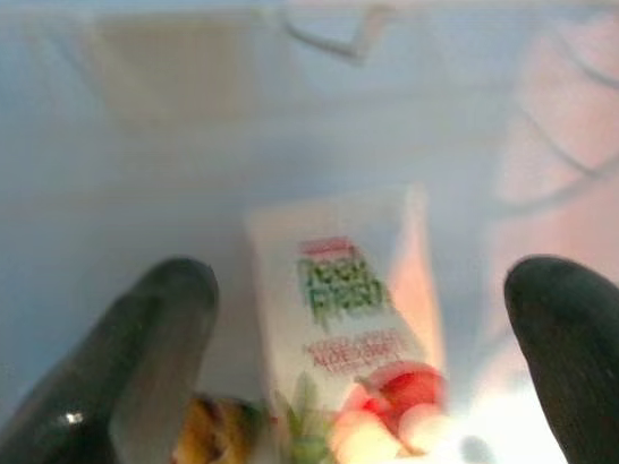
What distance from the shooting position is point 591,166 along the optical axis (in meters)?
0.25

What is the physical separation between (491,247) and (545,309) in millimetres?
202

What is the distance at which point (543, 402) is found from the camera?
82 millimetres

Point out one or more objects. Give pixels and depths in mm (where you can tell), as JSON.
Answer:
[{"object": "white juice carton", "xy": [346, 338], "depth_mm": 176}, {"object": "yellow snack packet", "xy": [215, 452]}]

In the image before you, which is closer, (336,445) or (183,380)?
(183,380)

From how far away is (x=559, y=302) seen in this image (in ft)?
0.25

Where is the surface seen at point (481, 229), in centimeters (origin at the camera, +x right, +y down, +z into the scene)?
(9.9, -0.2, 26.2)

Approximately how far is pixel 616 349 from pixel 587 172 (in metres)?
0.23

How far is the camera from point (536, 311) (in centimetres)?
8.2

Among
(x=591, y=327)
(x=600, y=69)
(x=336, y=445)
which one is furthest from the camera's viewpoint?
(x=600, y=69)

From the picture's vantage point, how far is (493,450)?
0.712ft

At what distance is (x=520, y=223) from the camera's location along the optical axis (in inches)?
10.62

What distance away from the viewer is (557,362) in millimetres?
76

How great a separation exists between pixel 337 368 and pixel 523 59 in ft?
0.56

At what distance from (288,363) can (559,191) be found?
0.19 m

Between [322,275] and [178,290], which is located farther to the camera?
[322,275]

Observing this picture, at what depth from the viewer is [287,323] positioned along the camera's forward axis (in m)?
0.17

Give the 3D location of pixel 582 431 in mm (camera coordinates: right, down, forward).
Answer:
(42, 31, 70)
